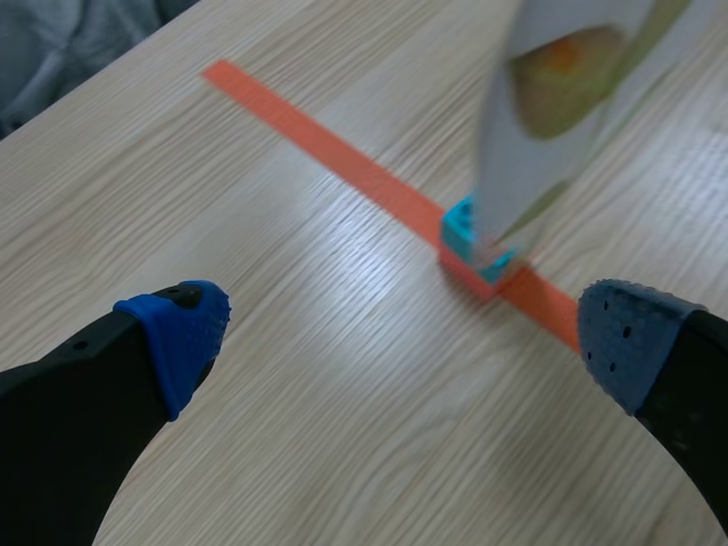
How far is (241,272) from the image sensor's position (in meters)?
0.23

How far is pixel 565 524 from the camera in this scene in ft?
0.57

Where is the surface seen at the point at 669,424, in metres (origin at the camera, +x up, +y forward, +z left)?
(-0.027, 0.083, -0.056)

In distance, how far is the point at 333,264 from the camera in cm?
23.0

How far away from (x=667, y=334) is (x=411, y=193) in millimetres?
175

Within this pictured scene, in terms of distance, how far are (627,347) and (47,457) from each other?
0.10 meters

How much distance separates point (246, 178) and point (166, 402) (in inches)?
7.52

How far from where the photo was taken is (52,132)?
0.29 meters

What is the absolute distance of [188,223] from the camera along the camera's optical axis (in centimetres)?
25.1

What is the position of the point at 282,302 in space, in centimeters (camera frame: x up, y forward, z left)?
(-1.0, 22.5, 4.3)

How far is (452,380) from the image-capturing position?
0.20m

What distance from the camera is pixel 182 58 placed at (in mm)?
307

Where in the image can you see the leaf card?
(569, 102)

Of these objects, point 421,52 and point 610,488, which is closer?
point 610,488

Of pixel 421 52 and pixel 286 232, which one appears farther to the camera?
pixel 421 52

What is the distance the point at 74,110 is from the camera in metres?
0.30

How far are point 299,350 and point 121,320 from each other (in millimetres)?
136

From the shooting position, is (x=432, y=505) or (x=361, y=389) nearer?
(x=432, y=505)
